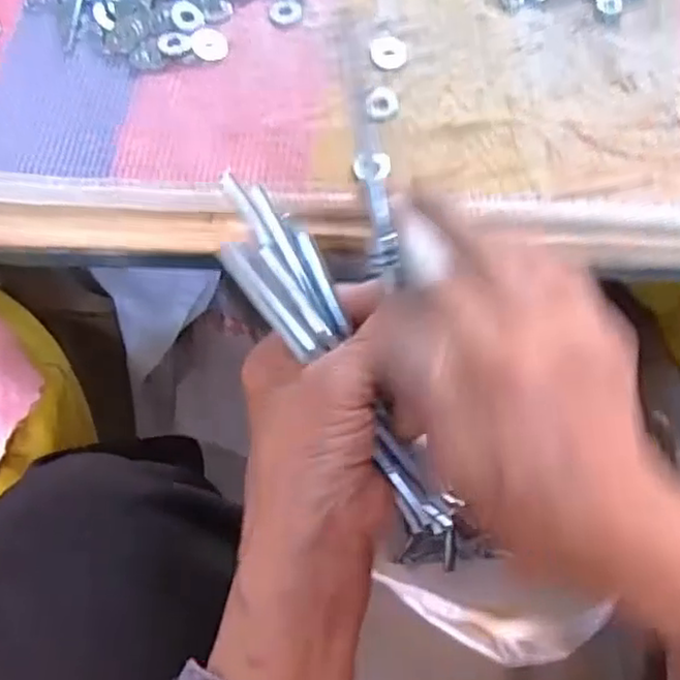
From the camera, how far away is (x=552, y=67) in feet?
1.26

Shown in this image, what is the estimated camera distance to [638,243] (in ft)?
1.10

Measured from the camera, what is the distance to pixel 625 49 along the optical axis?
387 mm

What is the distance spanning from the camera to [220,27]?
415mm

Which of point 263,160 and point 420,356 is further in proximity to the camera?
point 263,160

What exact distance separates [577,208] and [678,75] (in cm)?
10.5

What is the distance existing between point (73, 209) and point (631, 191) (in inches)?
11.15

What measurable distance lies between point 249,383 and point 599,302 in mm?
148

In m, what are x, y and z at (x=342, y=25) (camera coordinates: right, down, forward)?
(0.001, -0.181, 0.409)

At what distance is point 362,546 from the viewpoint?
0.28m

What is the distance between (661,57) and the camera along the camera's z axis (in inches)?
15.11

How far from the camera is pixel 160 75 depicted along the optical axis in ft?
1.32

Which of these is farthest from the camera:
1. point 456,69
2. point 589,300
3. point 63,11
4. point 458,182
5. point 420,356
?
point 63,11

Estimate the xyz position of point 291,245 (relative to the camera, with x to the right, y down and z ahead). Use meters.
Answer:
(-0.020, -0.039, 0.293)

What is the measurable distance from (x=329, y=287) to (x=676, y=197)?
0.18 meters

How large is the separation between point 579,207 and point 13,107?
311 mm

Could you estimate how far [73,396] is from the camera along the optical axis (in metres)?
0.46

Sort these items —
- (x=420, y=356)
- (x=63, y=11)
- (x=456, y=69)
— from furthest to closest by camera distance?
1. (x=63, y=11)
2. (x=456, y=69)
3. (x=420, y=356)

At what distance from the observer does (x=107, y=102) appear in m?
0.40

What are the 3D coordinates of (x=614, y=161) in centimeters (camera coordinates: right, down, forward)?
(13.7, -8.9, 35.5)

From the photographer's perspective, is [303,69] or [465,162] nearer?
[465,162]

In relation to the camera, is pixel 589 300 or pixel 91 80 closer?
pixel 589 300

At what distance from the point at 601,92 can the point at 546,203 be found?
7.9cm
